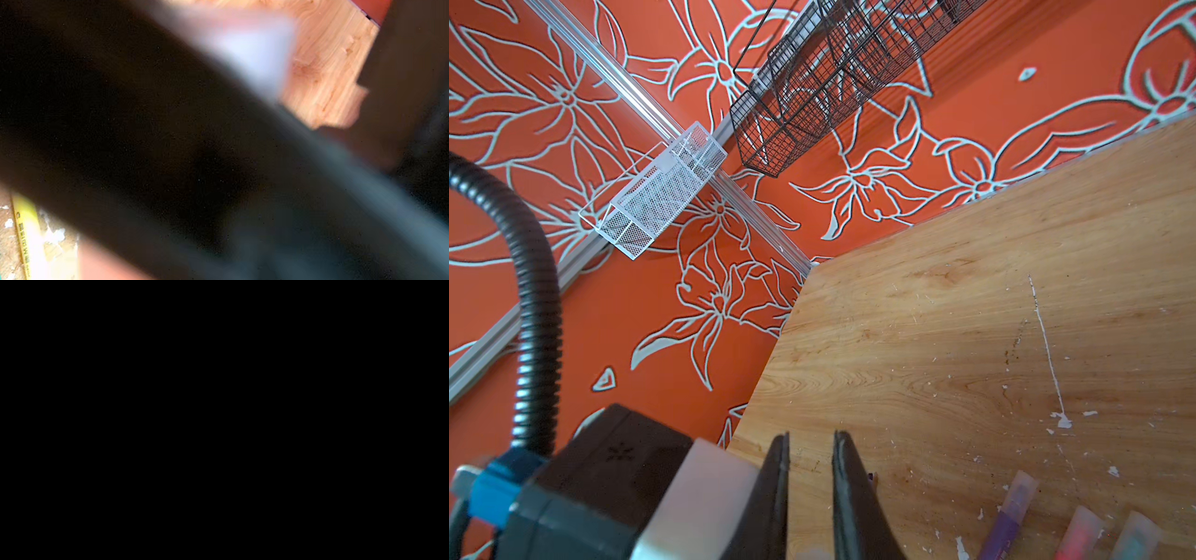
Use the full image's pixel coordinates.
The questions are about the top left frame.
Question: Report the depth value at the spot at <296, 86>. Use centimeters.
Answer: I'd estimate 45.0 centimeters.

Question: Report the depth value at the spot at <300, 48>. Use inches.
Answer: The depth is 18.9 inches.

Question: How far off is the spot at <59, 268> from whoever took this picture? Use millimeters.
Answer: I'd say 246 millimeters.

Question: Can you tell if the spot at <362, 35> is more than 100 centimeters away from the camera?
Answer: nope

